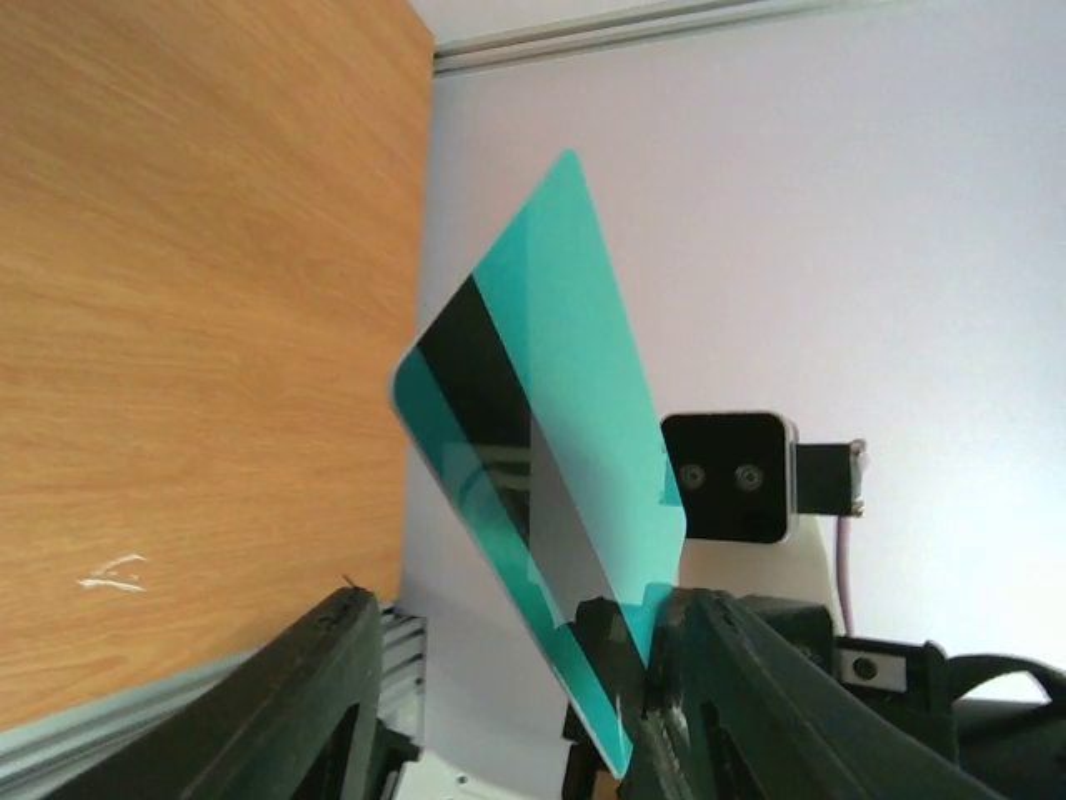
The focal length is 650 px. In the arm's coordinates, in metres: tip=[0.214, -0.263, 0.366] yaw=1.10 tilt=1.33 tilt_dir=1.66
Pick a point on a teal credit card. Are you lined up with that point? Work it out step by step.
Teal credit card: pixel (523, 395)
Going straight down, the gripper lands at: (532, 626)
Gap right in the image ≈ -0.018 m
Gap up in the image ≈ 0.033 m
Image right, in the arm's axes = (cos(yaw), sin(yaw)) = (cos(1.10), sin(1.10)) = (0.454, 0.891)
Image up, in the arm's axes = (-sin(yaw), cos(yaw)) = (-0.891, 0.454)
Move = gap right · image right + gap up · image up = -0.018 · (0.454, 0.891) + 0.033 · (-0.891, 0.454) = (-0.038, -0.001) m
Goal = tip + move = (0.214, -0.263) + (-0.038, -0.001) = (0.176, -0.264) m
Distance to move = √((-0.038)² + (-0.001)²) = 0.038 m
Lined up (within 0.02 m)? 0.038 ≥ 0.02, so no
